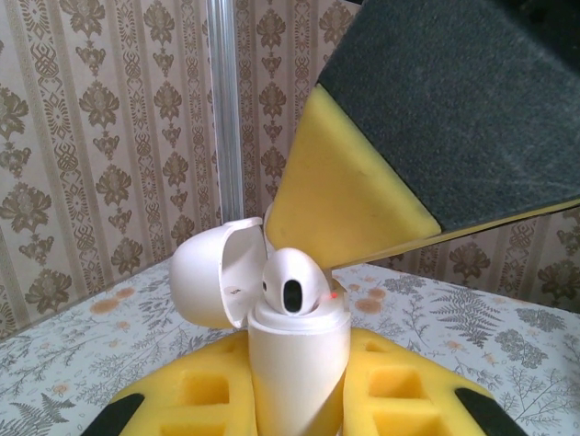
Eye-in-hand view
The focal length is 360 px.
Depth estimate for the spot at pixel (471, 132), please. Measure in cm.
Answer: 5.7 centimeters
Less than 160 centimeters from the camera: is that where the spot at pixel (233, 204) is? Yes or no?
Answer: yes
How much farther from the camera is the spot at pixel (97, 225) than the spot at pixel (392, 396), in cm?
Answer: 54.2 centimeters
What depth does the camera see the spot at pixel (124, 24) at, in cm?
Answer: 59.2 centimeters
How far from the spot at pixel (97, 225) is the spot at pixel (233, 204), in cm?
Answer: 33.3 centimeters
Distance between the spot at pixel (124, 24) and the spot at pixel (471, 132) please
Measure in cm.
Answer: 68.8 centimeters
